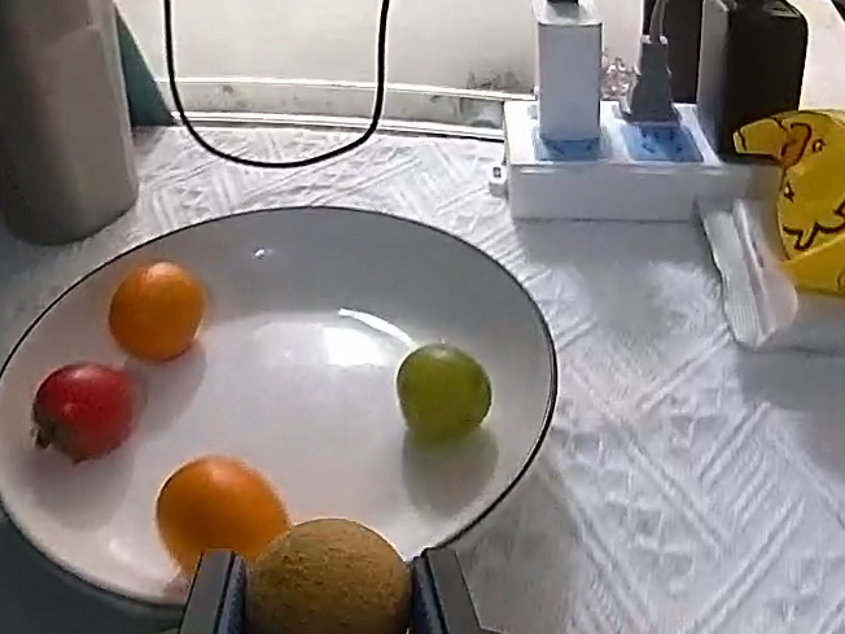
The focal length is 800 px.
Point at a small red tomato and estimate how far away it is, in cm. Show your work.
Pixel: (83, 407)
Edge pixels: (31, 412), (136, 412)
Apparent size = 136 − 31 = 105 px
Real size ≈ 3.4 cm
Depth = focal length × real size / apparent size = 800 × 3.4 / 105 = 25.9 cm
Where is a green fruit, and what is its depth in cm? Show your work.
Pixel: (443, 393)
Edge pixels: (428, 344), (461, 443)
Apparent size = √((461 − 428)² + (443 − 344)²) = 104 px
Real size ≈ 3.0 cm
Depth = focal length × real size / apparent size = 800 × 3.0 / 104 = 23.1 cm
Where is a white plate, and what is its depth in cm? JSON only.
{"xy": [511, 305], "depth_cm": 25.5}
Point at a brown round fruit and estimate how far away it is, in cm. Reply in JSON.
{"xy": [328, 607], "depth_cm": 10.9}
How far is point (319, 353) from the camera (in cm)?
28.1
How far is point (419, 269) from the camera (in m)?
0.287
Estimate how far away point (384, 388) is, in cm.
26.5
